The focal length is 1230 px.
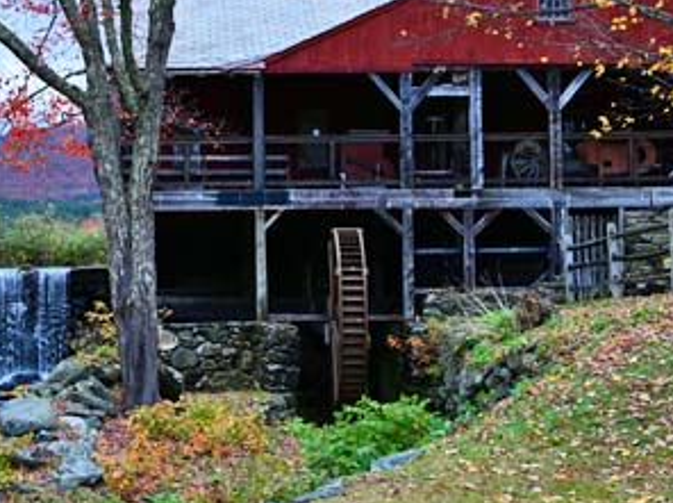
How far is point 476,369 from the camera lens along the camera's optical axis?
49.0 ft

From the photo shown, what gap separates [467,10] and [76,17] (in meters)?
9.86

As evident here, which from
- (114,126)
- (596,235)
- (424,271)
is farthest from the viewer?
(424,271)

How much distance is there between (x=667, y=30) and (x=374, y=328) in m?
7.77

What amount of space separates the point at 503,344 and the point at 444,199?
7517 millimetres

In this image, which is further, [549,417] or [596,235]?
[596,235]

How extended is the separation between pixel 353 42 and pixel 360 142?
86.3 inches

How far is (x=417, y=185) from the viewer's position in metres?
23.6

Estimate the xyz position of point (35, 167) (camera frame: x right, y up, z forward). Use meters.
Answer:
(-3.60, 1.00, 14.79)

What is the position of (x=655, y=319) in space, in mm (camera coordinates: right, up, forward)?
(3486, -745, 13267)

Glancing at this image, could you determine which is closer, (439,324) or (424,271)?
(439,324)

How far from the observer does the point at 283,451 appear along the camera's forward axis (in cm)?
1243

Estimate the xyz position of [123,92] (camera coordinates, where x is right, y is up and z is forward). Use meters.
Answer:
(-2.37, 1.77, 13.79)

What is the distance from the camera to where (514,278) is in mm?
24269

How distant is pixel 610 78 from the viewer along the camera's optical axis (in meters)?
24.4

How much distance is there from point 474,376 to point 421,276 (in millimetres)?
9800

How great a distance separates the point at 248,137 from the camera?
73.7ft

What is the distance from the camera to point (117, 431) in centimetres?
1289

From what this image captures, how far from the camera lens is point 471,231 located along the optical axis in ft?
72.6

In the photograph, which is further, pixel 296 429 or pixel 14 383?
pixel 14 383

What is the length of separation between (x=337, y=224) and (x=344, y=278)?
5.33 metres

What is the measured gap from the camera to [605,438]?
31.4 ft

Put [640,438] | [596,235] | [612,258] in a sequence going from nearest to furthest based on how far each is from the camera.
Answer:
[640,438], [612,258], [596,235]
